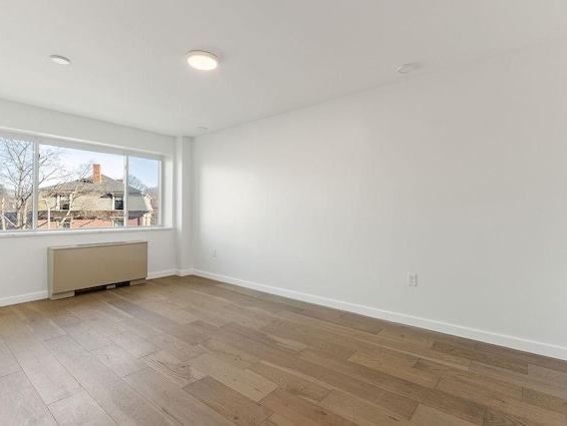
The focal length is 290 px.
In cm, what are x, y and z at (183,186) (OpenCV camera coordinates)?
(-173, -47, 510)

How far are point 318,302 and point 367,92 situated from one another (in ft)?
8.13

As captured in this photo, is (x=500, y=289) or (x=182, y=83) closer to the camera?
(x=500, y=289)

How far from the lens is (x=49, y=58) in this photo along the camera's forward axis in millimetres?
2528

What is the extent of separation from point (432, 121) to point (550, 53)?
3.00 ft

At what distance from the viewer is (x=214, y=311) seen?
10.8ft

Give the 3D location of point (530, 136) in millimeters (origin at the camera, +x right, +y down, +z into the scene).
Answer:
(1985, -616, 2301)

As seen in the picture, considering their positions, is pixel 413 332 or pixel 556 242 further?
pixel 413 332

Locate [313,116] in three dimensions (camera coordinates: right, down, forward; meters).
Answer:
(0.37, -1.19, 3.58)

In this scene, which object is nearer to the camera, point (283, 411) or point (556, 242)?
point (283, 411)

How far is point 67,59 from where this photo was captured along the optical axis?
2531 mm

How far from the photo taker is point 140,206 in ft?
16.5

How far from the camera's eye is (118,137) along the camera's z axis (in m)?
4.48

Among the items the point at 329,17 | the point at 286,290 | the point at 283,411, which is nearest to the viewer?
the point at 283,411

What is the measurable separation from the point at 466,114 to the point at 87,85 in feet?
12.2

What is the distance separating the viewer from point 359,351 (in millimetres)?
2363

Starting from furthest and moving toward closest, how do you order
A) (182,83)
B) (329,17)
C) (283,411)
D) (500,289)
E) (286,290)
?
1. (286,290)
2. (182,83)
3. (500,289)
4. (329,17)
5. (283,411)

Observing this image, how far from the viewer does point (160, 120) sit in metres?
4.24

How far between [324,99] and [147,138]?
3.07m

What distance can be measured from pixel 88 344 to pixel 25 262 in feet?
6.72

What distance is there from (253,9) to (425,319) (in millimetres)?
2976

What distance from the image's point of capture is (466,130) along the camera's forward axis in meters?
2.57

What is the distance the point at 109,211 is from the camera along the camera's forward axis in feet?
15.2
